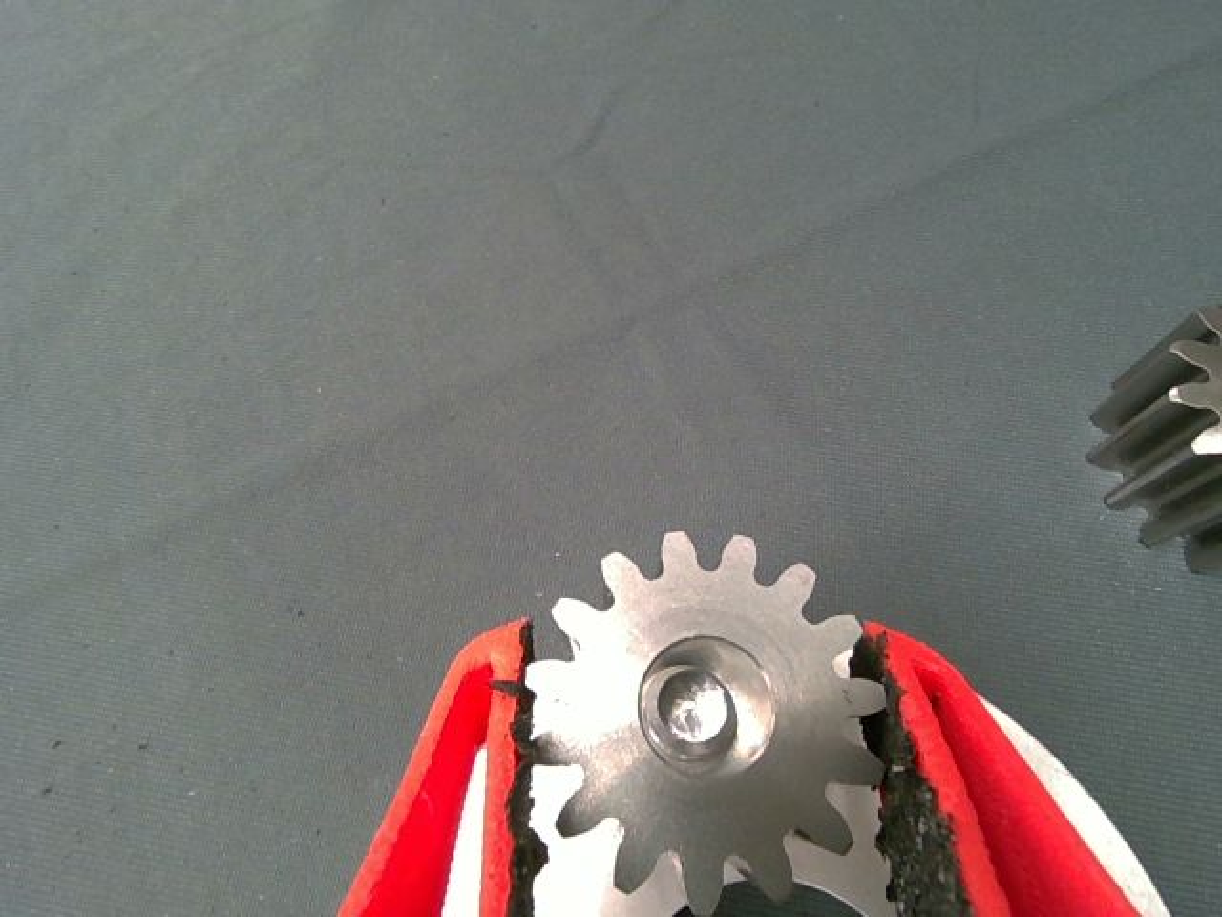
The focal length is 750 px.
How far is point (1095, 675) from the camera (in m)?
0.148
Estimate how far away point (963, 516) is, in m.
0.161
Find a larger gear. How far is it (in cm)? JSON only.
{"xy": [707, 711], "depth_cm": 8.0}
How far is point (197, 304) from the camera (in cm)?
19.2
